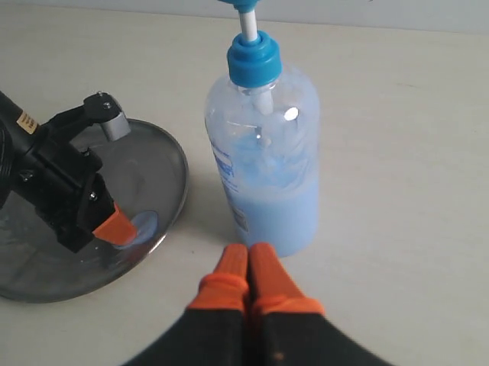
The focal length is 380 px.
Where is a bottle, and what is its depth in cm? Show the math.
Pixel: (263, 152)
Edge pixels: (206, 128), (318, 128)
Size in pixels = 318 − 206 = 112 px
Actual size ≈ 8.2 cm
Distance = focal length × actual size ÷ size in pixels = 380 × 8.2 ÷ 112 = 27.8 cm
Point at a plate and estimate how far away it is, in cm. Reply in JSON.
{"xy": [161, 160], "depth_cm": 48.2}
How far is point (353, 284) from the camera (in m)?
0.357
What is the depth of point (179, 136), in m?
0.517
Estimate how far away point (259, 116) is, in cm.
25.0
